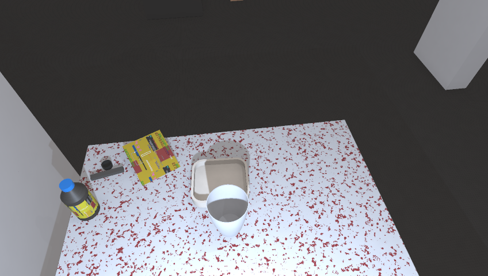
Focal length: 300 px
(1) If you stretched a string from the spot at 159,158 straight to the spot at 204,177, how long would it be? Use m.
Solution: 0.154 metres.
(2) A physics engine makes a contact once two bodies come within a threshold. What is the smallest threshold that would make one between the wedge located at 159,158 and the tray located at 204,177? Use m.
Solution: 0.045 metres.
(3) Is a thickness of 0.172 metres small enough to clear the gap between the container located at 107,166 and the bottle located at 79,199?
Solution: No.
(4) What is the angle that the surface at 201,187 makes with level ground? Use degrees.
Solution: 0°.
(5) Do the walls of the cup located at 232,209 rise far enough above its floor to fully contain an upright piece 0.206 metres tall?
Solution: No.
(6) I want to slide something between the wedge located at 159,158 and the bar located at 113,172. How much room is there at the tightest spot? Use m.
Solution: 0.024 metres.
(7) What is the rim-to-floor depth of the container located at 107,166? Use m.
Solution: 0.011 metres.
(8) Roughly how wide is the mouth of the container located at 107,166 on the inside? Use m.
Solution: 0.027 metres.
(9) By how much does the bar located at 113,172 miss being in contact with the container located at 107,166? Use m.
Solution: 0.007 metres.
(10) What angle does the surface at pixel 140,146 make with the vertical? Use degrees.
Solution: 73°.
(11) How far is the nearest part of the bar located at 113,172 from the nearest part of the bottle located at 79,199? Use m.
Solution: 0.066 metres.
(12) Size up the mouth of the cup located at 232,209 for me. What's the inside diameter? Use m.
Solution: 0.096 metres.
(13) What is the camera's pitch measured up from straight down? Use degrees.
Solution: 40°.
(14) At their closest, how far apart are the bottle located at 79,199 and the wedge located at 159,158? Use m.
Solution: 0.121 metres.
